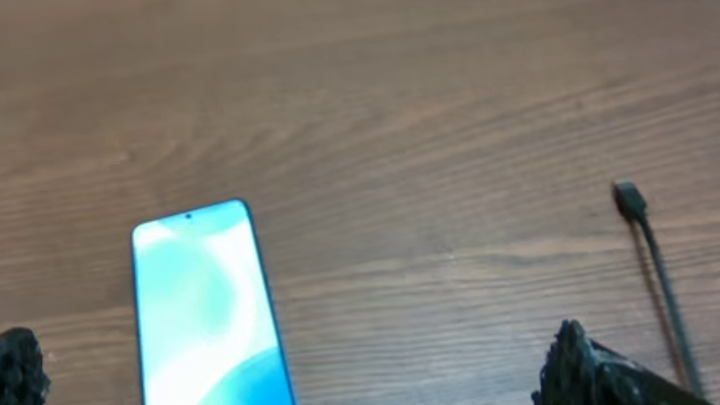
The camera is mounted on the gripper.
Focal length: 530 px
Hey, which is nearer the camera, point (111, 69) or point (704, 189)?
point (704, 189)
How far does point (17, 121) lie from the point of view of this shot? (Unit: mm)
383mm
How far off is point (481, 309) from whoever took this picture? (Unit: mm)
303mm
